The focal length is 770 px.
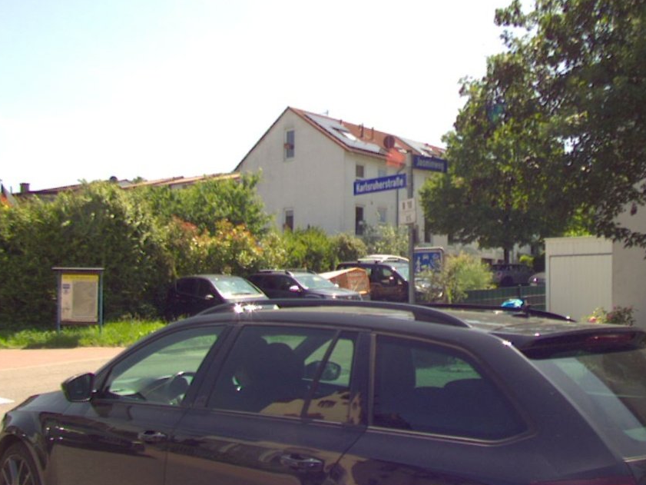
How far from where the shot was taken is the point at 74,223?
20.8m

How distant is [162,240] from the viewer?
2268 centimetres

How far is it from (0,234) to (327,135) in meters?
34.2

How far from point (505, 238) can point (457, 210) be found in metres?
4.11

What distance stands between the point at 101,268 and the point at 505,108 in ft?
51.0

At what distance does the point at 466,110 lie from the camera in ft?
27.3

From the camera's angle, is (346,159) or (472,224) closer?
(472,224)

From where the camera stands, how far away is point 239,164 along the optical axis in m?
57.1

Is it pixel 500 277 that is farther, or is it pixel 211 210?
pixel 500 277

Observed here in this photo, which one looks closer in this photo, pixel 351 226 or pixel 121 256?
pixel 121 256

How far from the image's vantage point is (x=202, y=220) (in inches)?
1233

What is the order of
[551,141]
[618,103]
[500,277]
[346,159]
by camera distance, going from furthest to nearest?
1. [346,159]
2. [500,277]
3. [551,141]
4. [618,103]

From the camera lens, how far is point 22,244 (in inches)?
798

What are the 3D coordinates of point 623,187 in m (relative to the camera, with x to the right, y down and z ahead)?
(3.09, -0.55, 7.75)

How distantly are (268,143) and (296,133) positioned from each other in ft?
9.32

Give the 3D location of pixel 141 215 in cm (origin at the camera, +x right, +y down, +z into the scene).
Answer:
(-516, -73, 2228)

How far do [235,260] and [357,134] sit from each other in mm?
34724

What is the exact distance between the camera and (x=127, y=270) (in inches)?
853

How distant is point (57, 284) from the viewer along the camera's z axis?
18963mm

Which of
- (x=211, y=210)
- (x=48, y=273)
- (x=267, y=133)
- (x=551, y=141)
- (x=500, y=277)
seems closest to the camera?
(x=551, y=141)

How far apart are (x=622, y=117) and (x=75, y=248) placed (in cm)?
1704

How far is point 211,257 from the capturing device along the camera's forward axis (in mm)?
24097

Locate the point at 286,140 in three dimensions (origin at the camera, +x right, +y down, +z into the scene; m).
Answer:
(-2.47, -6.98, 54.77)
